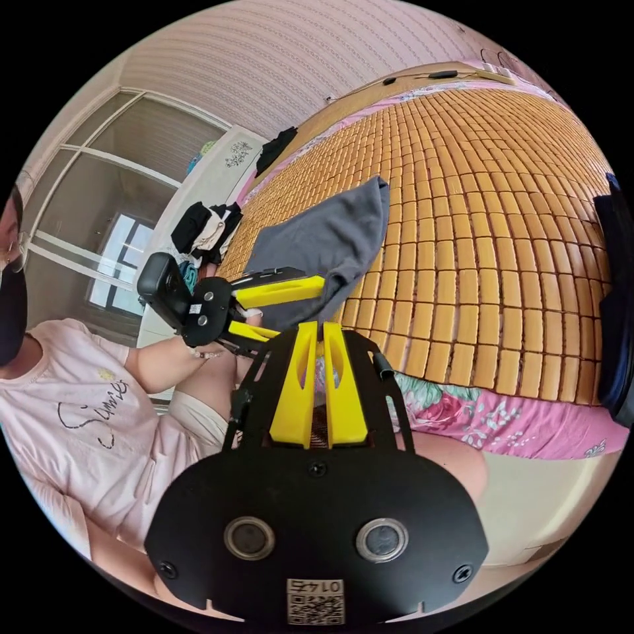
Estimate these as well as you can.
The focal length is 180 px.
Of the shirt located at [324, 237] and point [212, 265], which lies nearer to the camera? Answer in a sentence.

Checking the shirt located at [324, 237] against point [212, 265], the one with less depth is the shirt located at [324, 237].

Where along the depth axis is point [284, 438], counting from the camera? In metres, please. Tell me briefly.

In camera coordinates, point [284, 438] has a depth of 0.057 meters.

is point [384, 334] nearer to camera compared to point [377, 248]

yes

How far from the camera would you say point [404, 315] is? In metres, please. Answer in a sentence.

By my estimate, point [404, 315] is 0.196 meters from the camera.

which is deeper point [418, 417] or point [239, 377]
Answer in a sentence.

Of point [418, 417] and point [239, 377], the more distant from the viewpoint is point [239, 377].

